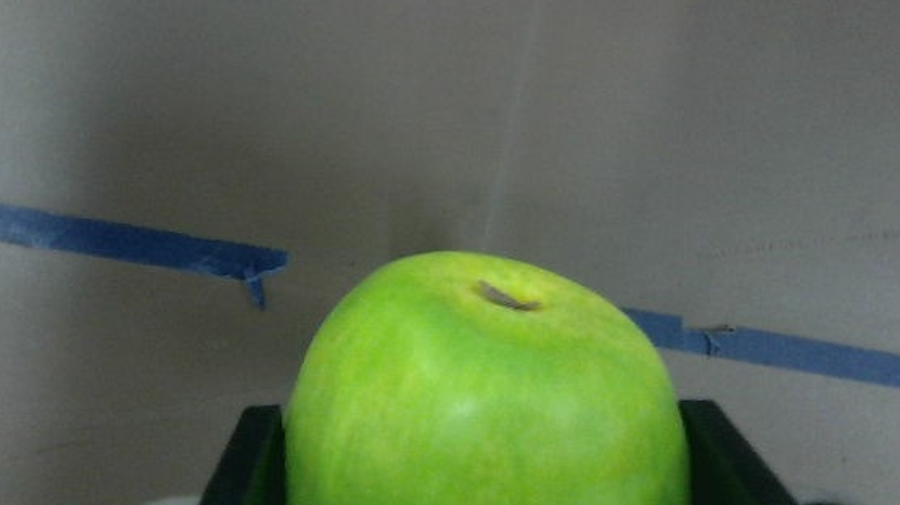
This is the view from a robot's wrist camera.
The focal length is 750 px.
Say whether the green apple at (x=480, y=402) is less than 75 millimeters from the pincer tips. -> yes
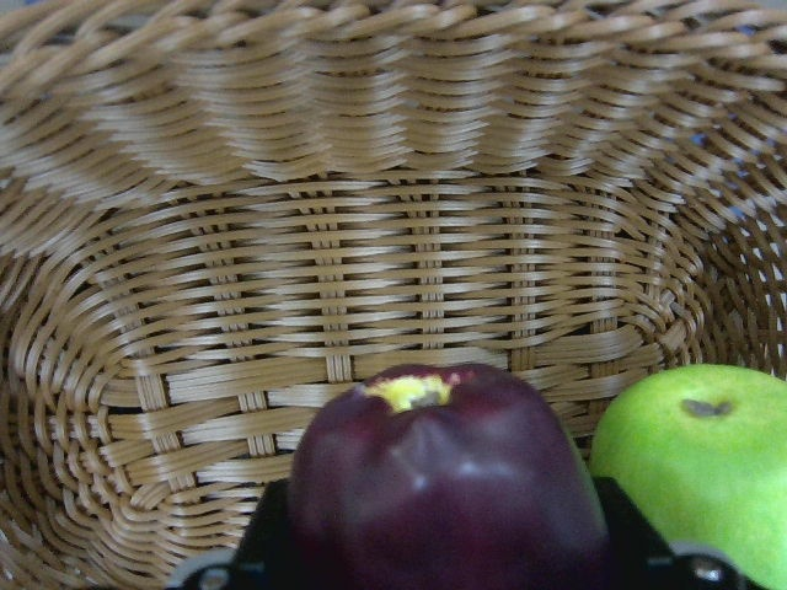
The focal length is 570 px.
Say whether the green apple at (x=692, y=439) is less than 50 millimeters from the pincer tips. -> no
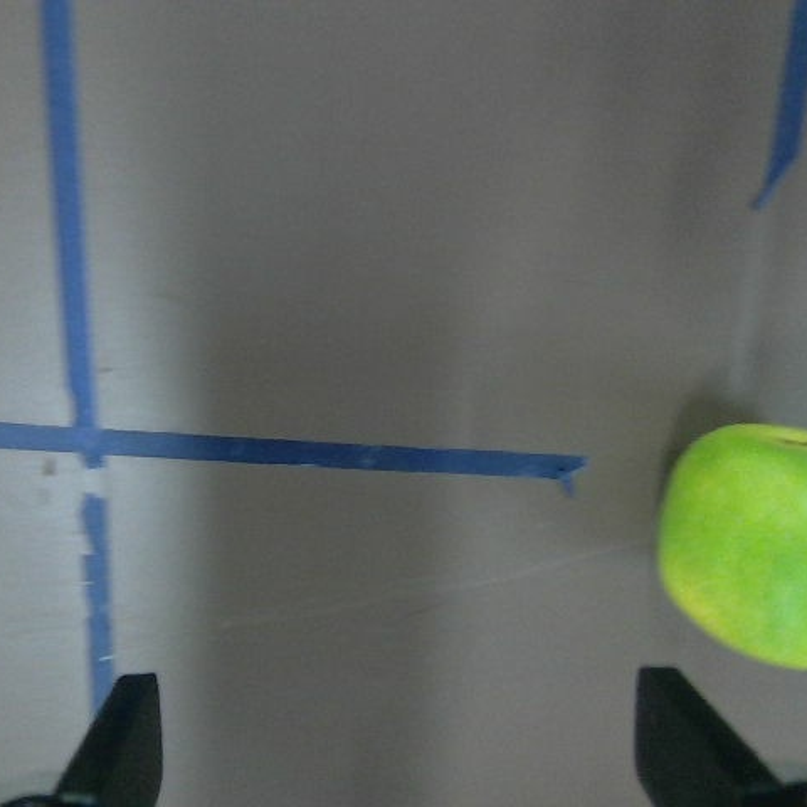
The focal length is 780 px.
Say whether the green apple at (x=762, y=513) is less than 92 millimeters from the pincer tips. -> no
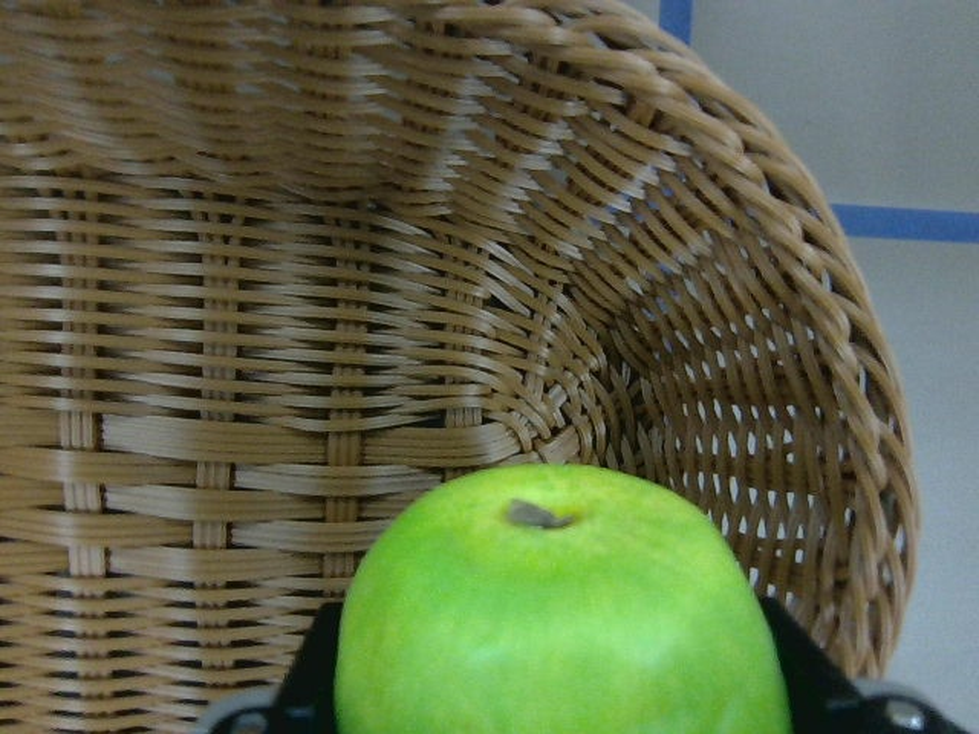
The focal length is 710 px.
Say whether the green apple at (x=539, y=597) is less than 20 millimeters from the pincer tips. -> no
